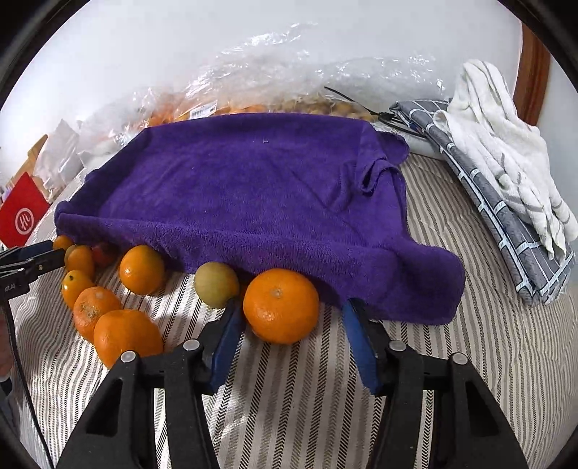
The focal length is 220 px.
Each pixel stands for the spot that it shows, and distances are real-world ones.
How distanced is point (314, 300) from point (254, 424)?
7.4 cm

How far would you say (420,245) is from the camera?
11.1 cm

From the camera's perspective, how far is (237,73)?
0.947ft

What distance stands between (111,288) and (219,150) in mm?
196

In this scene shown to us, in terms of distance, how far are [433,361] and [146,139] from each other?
0.40 m

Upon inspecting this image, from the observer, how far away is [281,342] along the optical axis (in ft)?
0.33

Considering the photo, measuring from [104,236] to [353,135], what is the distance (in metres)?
0.27

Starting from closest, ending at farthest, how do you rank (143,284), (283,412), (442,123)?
(283,412), (143,284), (442,123)

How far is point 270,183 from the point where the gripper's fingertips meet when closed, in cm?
11.5

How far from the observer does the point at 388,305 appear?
113mm

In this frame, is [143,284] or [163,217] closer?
[143,284]

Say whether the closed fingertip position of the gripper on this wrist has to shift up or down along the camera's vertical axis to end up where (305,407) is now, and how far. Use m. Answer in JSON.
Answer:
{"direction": "down", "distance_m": 0.045}

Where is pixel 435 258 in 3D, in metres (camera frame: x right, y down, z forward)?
(0.079, 0.008, 0.105)

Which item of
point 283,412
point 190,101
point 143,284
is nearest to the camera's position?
point 283,412

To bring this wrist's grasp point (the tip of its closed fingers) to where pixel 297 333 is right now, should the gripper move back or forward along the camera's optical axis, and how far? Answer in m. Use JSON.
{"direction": "back", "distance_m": 0.029}

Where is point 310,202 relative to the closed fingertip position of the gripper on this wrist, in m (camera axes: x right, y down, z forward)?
(0.012, -0.070, 0.045)

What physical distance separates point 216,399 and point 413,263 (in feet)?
0.41

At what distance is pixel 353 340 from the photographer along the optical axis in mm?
91

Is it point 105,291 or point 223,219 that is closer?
point 105,291

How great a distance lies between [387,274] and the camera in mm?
104

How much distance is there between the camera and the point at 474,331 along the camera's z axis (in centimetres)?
10.5

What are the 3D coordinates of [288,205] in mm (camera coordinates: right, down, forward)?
(-4, -31, 175)

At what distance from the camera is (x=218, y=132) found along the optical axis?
260 mm

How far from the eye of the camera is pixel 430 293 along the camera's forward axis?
0.11 m

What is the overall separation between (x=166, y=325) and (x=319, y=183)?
0.17 m

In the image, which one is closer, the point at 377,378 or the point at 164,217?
the point at 377,378

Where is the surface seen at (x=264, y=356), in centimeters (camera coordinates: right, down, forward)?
(-1.5, 6.0, 10.9)
